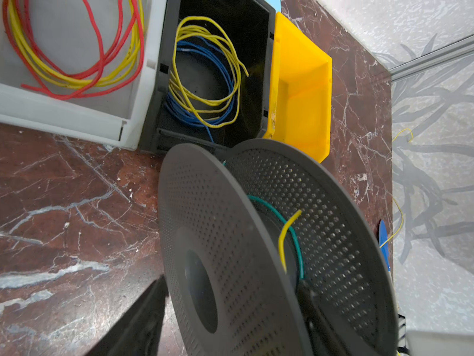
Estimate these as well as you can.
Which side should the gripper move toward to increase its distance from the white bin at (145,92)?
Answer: right
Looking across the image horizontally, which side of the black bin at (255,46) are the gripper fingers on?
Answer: left
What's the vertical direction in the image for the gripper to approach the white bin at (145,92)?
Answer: up
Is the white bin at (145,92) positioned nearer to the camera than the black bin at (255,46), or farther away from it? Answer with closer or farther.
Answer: closer
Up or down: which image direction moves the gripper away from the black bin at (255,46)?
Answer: down
